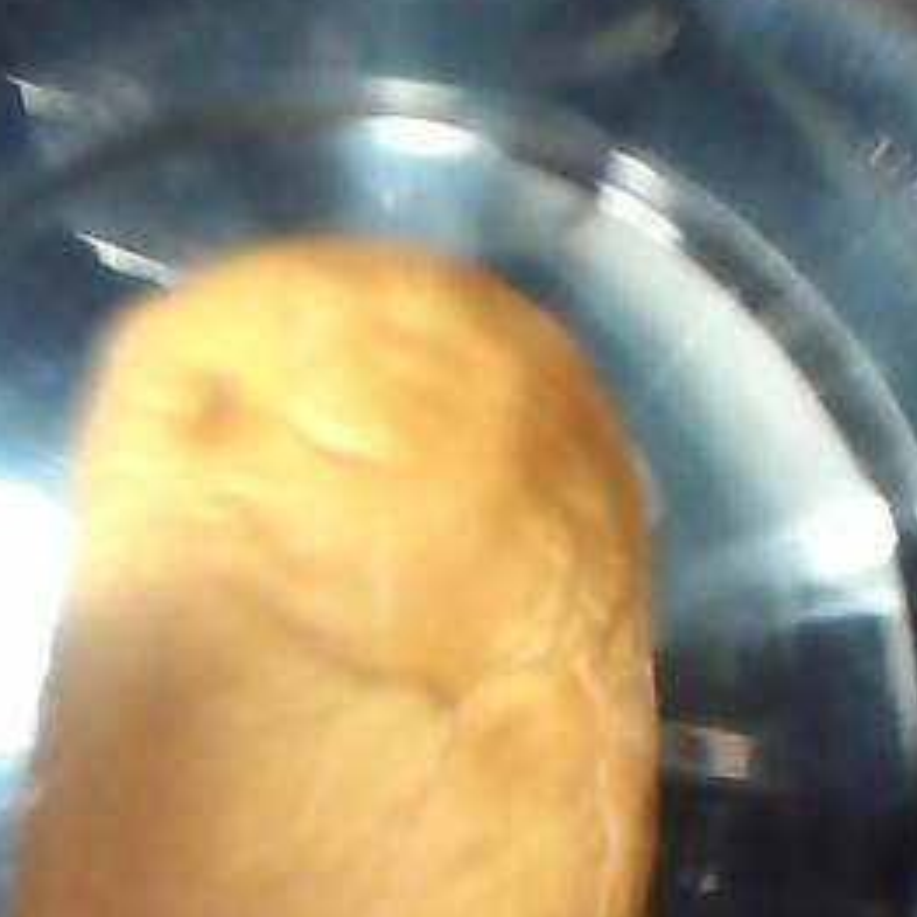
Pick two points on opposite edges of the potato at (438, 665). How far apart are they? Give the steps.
True span ≈ 4.3 cm
Edges: (54, 665), (652, 665)
Span in pixels = 652 − 54 = 598 px
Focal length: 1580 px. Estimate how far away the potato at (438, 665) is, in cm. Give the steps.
Depth = focal length × true span / span in pixels = 1580 × 4.3 / 598 = 11.4 cm
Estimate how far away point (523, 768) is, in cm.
10.6
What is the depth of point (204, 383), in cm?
11.9
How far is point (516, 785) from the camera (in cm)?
10.6
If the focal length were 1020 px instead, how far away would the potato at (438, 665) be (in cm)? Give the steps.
Depth = focal length × true span / span in pixels = 1020 × 4.3 / 598 = 7.3 cm
